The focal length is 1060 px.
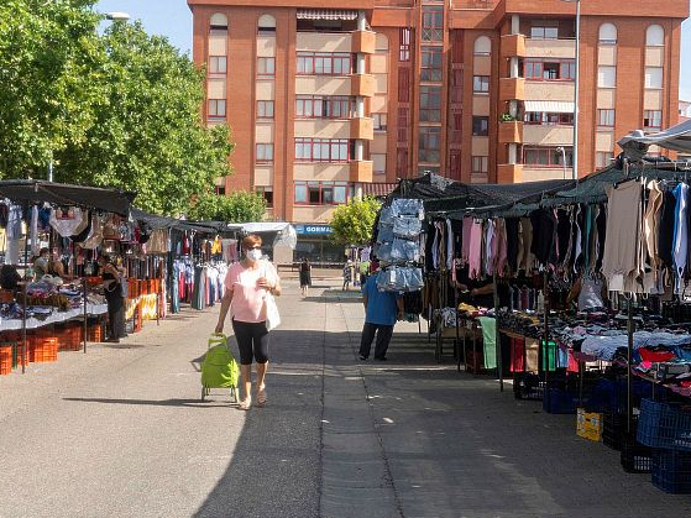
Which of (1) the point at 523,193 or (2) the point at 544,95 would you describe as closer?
(1) the point at 523,193

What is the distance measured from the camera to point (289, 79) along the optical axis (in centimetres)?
7057

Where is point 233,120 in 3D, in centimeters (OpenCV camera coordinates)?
(-750, -922, 7081)

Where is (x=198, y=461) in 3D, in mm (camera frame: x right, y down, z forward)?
(-1298, 1788, 9373)

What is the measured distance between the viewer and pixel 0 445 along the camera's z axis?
32.6ft

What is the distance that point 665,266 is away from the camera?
7904 millimetres

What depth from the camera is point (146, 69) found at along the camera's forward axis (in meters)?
41.3

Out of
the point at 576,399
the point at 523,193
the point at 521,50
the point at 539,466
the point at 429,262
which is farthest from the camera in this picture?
the point at 521,50

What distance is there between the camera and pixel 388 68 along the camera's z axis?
72.5 meters

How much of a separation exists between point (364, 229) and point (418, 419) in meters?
50.7

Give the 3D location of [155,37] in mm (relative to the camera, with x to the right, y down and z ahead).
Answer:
(-8391, -9752, 46845)

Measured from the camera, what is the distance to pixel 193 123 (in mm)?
49281

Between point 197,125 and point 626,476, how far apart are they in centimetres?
4546

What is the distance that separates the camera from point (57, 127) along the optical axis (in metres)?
25.8

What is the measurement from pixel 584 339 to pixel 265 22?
61.9m

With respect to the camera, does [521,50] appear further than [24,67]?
Yes

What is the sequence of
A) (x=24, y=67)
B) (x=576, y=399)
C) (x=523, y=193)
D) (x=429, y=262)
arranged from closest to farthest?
(x=576, y=399) → (x=523, y=193) → (x=429, y=262) → (x=24, y=67)

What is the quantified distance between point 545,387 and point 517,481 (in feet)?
13.3

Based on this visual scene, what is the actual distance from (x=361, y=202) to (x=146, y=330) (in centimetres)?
4053

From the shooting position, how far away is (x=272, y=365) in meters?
17.3

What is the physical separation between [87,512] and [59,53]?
746 inches

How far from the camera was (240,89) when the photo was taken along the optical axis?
232ft

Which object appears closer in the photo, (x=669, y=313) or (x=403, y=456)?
(x=403, y=456)
